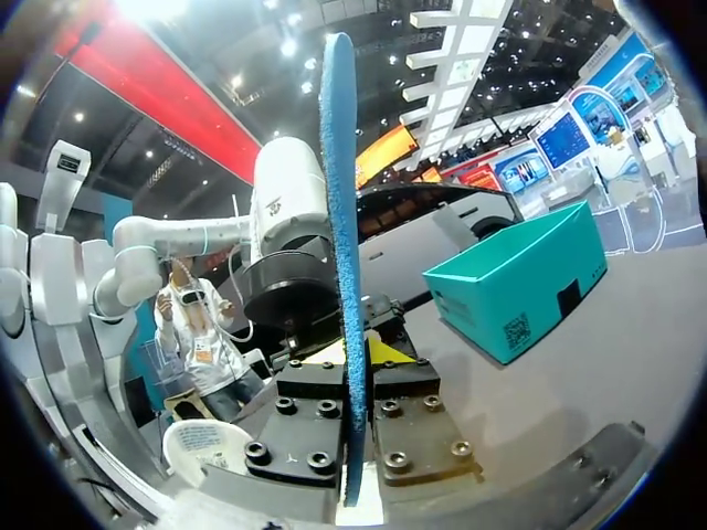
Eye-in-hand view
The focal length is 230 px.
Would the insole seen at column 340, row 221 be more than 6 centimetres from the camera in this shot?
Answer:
yes
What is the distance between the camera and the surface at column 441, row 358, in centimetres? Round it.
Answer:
40 centimetres
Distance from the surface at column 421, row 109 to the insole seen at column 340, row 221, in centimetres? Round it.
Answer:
773 centimetres
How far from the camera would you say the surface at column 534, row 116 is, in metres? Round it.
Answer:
5.55 metres
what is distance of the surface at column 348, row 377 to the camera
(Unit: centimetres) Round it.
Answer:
8 centimetres
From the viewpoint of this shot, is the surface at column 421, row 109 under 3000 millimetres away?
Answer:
no
